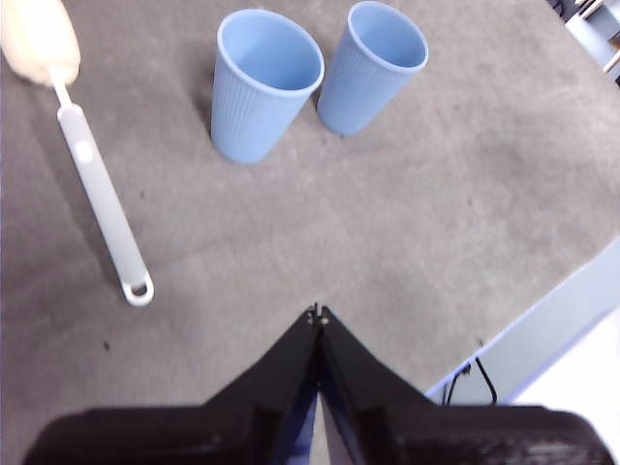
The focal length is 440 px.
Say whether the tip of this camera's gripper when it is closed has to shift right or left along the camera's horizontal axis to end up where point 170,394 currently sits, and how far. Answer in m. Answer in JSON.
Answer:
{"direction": "left", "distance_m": 0.101}

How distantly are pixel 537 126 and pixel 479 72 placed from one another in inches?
4.55

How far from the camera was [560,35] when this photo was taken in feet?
2.693

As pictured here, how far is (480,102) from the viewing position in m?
0.616

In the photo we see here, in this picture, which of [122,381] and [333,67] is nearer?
[122,381]

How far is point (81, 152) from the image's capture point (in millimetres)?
337

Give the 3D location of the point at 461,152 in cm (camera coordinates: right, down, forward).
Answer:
(17.9, -10.0, 54.7)

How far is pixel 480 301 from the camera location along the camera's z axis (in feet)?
1.458

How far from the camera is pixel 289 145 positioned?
446mm

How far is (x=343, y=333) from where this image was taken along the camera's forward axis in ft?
0.363

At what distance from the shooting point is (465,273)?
0.454 metres

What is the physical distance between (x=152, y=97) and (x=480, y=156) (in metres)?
0.388

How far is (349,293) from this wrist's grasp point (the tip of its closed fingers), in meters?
0.270

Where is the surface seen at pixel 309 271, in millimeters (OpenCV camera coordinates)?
(-7, 34, 385)

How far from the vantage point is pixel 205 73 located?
450mm

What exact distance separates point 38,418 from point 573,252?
558 mm

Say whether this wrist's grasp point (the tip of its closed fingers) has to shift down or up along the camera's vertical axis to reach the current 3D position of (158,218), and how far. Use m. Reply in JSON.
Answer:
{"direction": "up", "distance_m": 0.042}

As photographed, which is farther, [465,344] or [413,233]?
[413,233]

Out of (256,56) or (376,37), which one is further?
(376,37)

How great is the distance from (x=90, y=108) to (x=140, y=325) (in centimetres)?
20.0

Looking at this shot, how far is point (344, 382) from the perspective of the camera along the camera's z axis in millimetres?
87

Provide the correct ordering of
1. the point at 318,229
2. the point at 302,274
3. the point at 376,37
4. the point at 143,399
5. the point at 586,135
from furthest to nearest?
the point at 586,135, the point at 376,37, the point at 318,229, the point at 302,274, the point at 143,399

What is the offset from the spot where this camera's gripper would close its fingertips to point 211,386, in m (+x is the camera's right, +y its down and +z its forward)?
(-0.076, 0.079, 0.189)

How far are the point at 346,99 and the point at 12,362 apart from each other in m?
0.346

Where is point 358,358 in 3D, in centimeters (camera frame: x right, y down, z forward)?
(0.9, 2.8, 9.7)

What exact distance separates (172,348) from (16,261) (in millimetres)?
121

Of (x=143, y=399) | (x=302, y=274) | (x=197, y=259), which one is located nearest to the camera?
(x=143, y=399)
